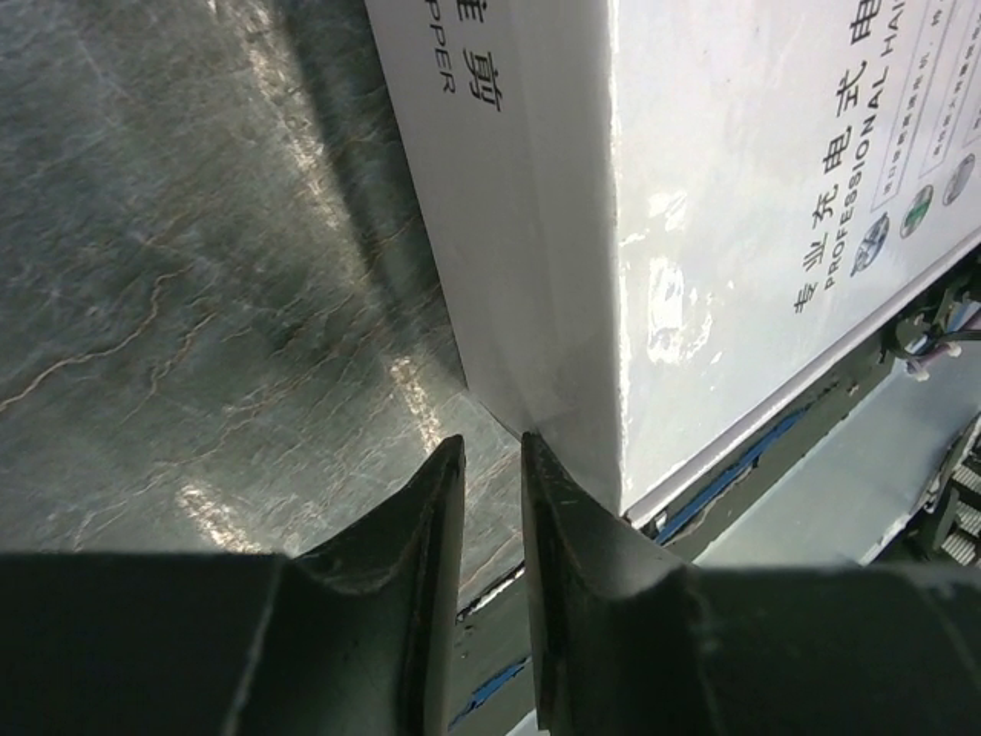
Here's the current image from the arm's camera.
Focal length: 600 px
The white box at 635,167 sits 3.3 inches from the gripper's fingertips.
